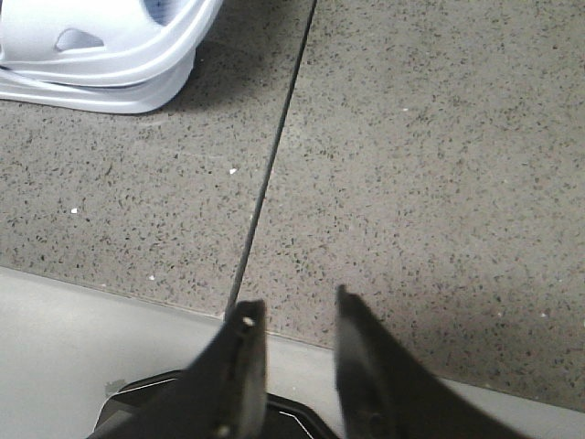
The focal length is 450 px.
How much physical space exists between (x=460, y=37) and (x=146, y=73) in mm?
195

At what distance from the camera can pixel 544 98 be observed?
269 millimetres

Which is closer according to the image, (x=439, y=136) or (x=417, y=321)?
(x=417, y=321)

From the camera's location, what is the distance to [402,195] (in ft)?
0.855

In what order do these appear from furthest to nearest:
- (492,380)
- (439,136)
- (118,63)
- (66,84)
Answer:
1. (66,84)
2. (439,136)
3. (118,63)
4. (492,380)

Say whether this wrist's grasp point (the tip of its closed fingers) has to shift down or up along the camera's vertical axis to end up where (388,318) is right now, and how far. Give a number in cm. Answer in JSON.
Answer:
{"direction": "down", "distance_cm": 2.6}

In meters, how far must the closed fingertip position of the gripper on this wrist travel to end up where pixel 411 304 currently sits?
0.140

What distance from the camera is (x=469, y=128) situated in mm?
269

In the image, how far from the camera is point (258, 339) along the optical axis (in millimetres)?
93

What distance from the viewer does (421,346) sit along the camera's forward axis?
23.3 cm

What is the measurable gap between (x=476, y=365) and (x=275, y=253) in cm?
11.9

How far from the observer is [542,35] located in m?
0.283

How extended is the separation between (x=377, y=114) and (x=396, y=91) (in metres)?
0.020

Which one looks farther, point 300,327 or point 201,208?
point 201,208

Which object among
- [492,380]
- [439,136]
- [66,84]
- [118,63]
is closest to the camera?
[492,380]

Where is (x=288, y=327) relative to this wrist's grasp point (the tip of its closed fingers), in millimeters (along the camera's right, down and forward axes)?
(-4, 33, 128)

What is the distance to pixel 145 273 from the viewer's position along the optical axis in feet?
0.871

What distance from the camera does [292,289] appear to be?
0.251 metres

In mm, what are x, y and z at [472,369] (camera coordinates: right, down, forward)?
(91, 80, 226)

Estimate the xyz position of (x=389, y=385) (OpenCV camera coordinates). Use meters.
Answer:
(0.016, 0.028, 0.073)

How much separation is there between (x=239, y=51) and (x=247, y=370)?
0.267m

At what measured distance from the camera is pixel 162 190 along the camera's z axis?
0.926 ft

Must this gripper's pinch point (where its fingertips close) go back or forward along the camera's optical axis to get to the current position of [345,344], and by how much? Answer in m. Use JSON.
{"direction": "back", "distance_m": 0.029}

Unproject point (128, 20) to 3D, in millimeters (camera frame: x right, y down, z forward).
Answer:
(-82, -95, 230)

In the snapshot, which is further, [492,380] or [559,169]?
[559,169]

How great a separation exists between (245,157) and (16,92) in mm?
164
